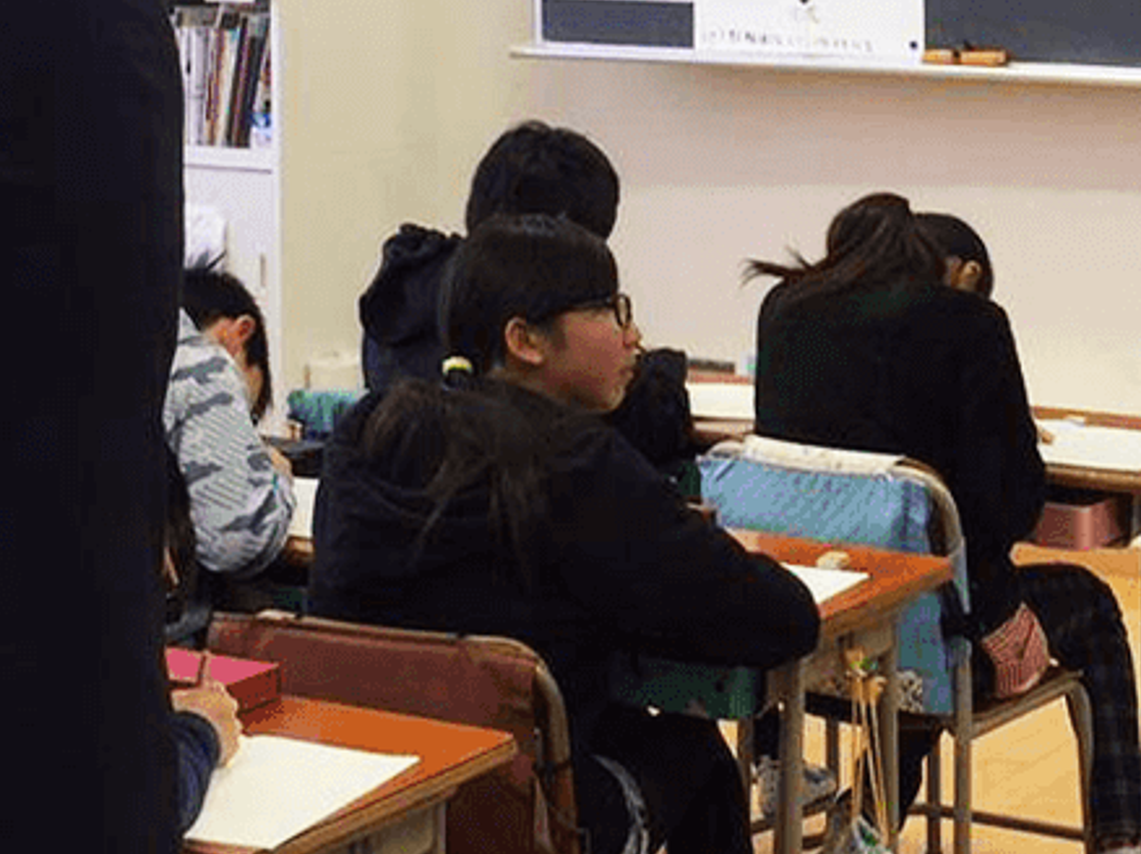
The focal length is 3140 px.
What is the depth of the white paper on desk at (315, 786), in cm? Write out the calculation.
Edges: (186, 836), (417, 761)
Real size ≈ 20.1 cm
Size in the image = √((417 − 186)² + (836 − 761)²) = 243 px
Depth = focal length × real size / size in the image = 3140 × 20.1 / 243 = 259.7 cm
